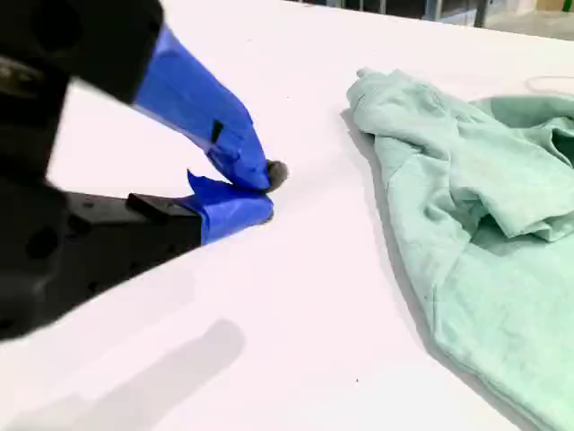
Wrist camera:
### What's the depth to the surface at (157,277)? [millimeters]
around 168 millimeters

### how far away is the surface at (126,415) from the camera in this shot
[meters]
around 0.119 meters

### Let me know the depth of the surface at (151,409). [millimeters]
around 120 millimeters

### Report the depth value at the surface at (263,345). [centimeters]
around 13.7 centimeters

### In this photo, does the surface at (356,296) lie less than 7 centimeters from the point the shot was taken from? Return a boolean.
false

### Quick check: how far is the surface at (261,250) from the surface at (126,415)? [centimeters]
around 8.4 centimeters

